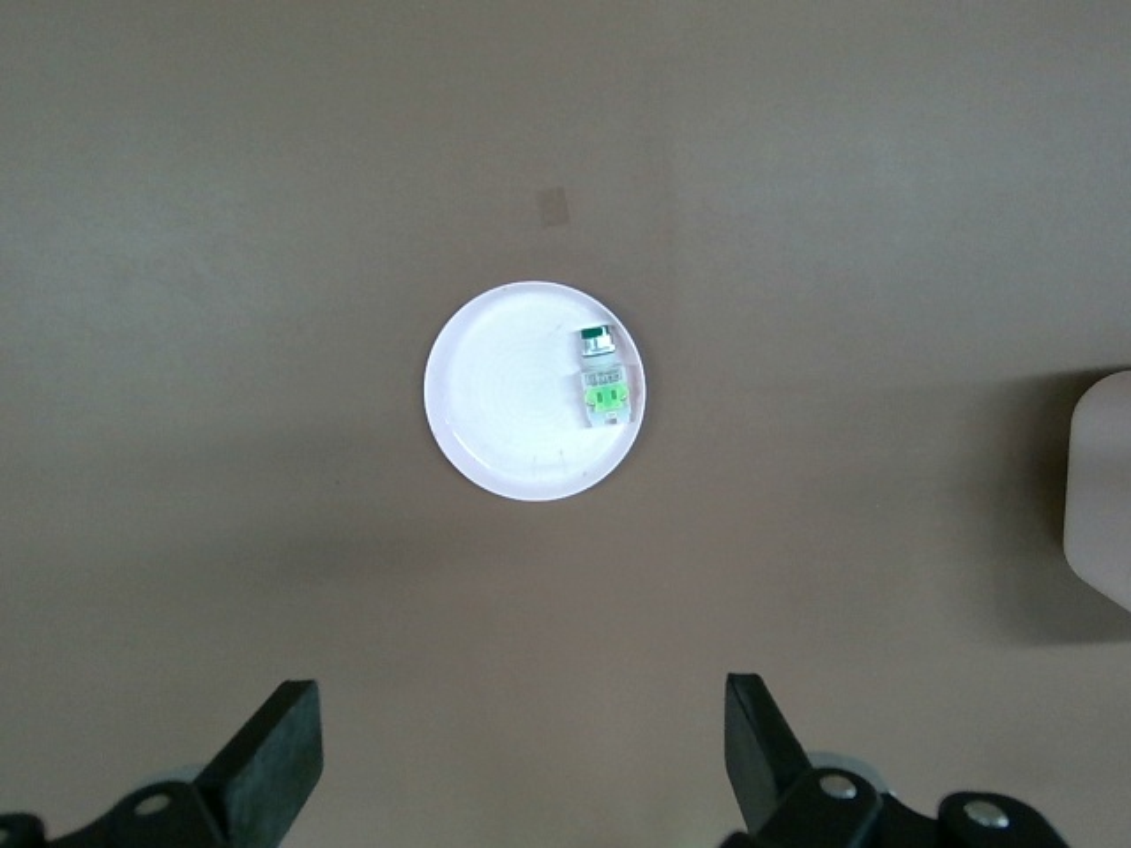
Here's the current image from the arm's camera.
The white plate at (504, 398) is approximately 18.6 centimeters in width.
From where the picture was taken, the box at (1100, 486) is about 54.9 centimeters away.
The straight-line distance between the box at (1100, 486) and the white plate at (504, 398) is 49.2 centimeters.
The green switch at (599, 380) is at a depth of 56.0 centimeters.
